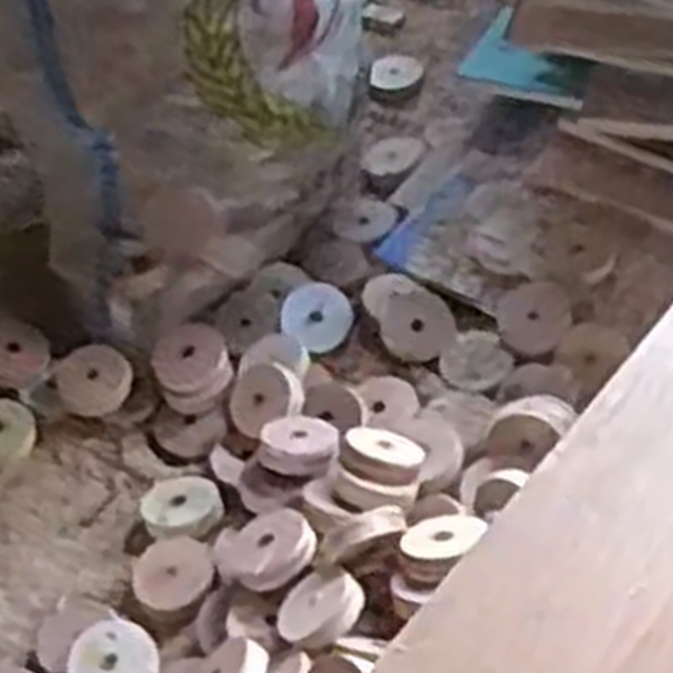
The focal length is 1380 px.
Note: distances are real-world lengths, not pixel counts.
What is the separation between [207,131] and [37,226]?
231mm

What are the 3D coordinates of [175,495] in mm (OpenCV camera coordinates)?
(-136, 134, 1189)

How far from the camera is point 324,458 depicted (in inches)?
44.94

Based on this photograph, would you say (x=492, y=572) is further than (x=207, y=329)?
No

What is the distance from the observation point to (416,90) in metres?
1.58

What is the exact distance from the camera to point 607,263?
128.5cm

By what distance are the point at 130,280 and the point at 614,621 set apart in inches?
32.59

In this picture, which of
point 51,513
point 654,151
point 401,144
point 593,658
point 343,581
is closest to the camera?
point 593,658

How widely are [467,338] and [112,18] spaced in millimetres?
415

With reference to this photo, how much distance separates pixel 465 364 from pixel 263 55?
1.060 feet

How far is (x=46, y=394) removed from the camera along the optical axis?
1292 mm

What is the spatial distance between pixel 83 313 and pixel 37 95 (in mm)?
212

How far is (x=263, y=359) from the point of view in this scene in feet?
4.12

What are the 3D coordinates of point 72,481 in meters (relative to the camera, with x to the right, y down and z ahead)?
(-0.236, 0.129, 1.253)

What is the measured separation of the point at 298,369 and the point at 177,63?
0.29 meters

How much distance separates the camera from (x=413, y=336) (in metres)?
1.25

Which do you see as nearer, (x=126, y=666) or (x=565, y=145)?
(x=126, y=666)

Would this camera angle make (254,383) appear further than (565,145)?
No

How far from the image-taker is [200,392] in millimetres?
1253

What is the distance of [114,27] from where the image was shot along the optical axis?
1.12 meters

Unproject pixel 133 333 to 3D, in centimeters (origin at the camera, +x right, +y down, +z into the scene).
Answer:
(-18.7, -0.4, 128.4)

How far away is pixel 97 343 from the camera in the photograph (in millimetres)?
1300

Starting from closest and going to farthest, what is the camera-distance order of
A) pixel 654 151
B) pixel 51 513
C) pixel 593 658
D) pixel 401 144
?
pixel 593 658
pixel 51 513
pixel 654 151
pixel 401 144
